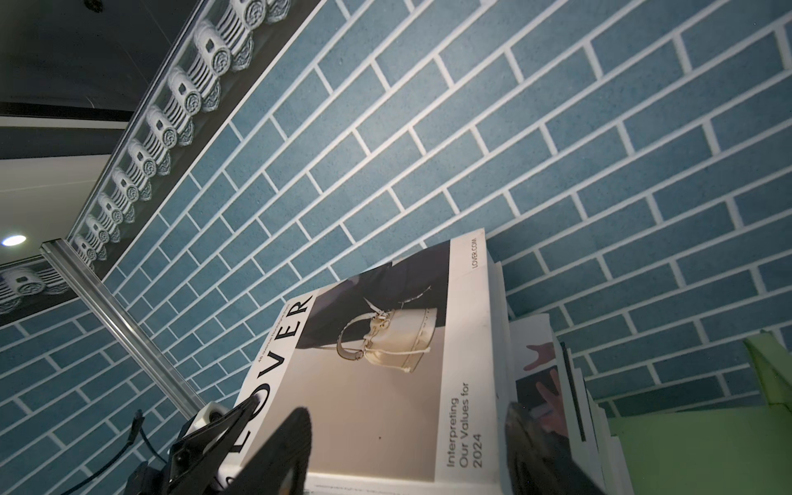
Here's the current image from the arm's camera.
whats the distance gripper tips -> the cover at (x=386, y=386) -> 10.5 centimetres
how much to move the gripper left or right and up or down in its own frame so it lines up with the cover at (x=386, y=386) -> left by 0.9 centimetres, then down by 7.3 centimetres
